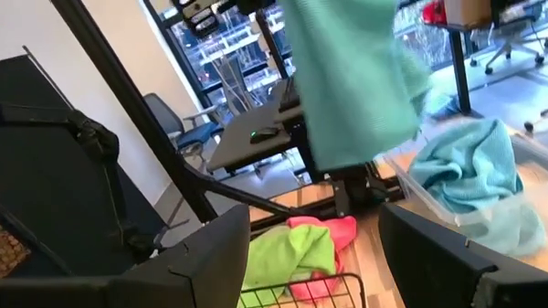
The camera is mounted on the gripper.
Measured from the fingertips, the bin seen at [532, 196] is 40.3 centimetres away.
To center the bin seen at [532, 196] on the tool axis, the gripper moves 30.0 centimetres right and 11.5 centimetres down.
